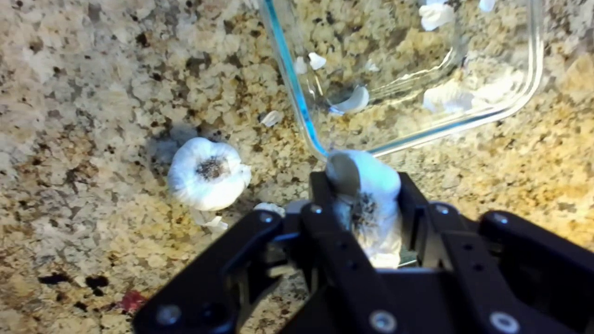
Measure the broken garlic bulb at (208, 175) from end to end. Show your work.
Physical size ≈ 6.0 cm
Edge pixels: (171, 163), (245, 187)
Apparent size = √((245 - 171)² + (187 - 163)²) = 78 px
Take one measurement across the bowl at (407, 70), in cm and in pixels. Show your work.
Physical size ≈ 21.8 cm
Edge pixels: (283, 79), (539, 79)
Apparent size = 539 - 283 = 256 px
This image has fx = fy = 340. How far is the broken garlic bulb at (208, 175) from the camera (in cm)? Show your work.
Distance = focal length · physical size / apparent size = 340 · 6.0 / 78 = 26.2 cm
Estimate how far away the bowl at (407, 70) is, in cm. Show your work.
Distance = focal length · physical size / apparent size = 340 · 21.8 / 256 = 29.0 cm
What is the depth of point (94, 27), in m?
0.255
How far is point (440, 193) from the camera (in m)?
0.331
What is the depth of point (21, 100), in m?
0.274
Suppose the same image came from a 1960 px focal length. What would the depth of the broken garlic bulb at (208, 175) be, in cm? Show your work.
Distance = focal length · physical size / apparent size = 1960 · 6.0 / 78 = 150.8 cm
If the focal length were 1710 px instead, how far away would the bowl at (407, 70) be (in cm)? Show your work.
Distance = focal length · physical size / apparent size = 1710 · 21.8 / 256 = 145.6 cm
